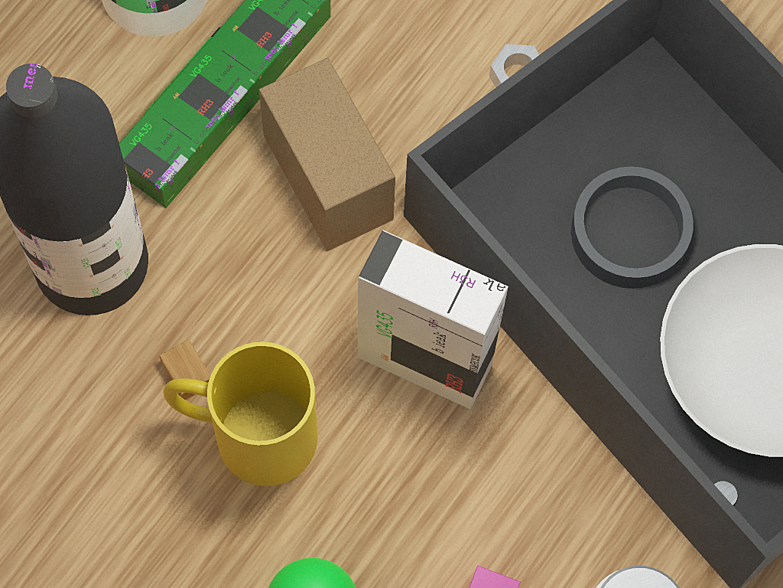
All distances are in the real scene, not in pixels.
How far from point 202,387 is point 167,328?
0.425 ft

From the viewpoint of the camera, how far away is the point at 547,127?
1604 mm

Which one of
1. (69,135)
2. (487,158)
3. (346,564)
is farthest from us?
(487,158)

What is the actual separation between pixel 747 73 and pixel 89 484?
580mm

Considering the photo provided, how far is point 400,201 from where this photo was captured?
5.196ft

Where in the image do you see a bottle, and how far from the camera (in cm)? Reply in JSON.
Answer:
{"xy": [69, 192], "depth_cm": 133.0}

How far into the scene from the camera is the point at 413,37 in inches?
64.24

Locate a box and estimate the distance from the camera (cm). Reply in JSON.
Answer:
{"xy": [327, 154], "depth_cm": 150.3}

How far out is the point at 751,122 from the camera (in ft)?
5.196

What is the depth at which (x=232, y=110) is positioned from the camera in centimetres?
157.0

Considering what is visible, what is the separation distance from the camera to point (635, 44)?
161.8 centimetres

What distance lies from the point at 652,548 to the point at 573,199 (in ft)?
0.917

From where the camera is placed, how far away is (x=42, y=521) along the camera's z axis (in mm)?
1494

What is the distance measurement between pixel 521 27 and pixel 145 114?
31.1 centimetres

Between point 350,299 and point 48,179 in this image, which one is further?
point 350,299

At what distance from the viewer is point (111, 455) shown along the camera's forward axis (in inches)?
59.50

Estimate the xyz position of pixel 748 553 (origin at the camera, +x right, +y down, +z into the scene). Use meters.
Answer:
(0.245, 0.177, 1.396)

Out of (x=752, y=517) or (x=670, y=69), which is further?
(x=670, y=69)

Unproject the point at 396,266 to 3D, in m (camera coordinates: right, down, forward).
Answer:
(0.003, -0.019, 1.377)
